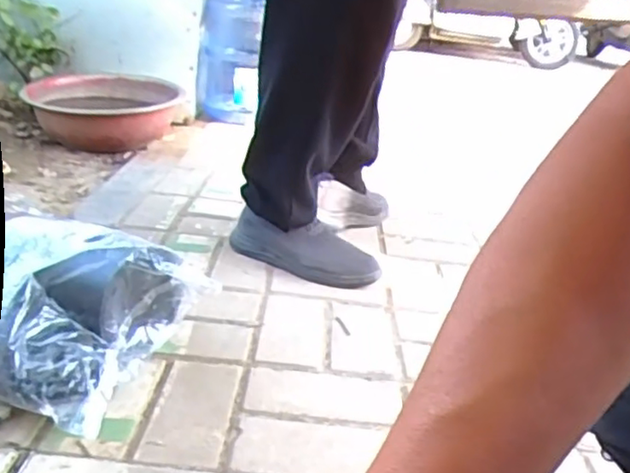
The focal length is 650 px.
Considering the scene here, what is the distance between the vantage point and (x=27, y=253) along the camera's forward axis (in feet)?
2.652

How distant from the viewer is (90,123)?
5.012 feet

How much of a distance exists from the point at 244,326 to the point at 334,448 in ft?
0.863

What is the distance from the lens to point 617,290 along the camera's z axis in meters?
0.251

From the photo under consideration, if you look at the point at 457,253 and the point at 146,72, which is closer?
the point at 457,253

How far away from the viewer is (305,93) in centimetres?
97.2

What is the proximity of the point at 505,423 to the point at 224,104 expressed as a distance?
178.8 centimetres

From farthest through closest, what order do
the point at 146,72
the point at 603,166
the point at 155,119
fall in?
1. the point at 146,72
2. the point at 155,119
3. the point at 603,166

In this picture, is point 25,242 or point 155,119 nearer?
point 25,242

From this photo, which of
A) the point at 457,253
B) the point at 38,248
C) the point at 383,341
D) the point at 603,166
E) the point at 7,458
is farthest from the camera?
the point at 457,253

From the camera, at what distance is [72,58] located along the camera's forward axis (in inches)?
70.43

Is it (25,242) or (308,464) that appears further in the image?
(25,242)

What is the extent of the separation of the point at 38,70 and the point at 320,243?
1.131 metres

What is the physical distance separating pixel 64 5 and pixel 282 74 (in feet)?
3.573

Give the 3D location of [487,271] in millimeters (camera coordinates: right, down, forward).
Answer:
(73, 15, 274)

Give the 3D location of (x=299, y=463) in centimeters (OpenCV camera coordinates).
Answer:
(-1.7, 23.8, 68.0)

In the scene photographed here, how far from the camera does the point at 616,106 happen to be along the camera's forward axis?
28.0 centimetres

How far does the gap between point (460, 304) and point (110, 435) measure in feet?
1.764

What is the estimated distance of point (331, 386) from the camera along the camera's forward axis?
0.811 meters

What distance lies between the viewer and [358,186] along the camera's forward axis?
124.4cm

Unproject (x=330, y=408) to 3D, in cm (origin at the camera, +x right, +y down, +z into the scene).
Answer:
(1.9, 20.4, 76.9)

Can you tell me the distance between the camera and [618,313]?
0.826ft

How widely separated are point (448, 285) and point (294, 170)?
12.81 inches
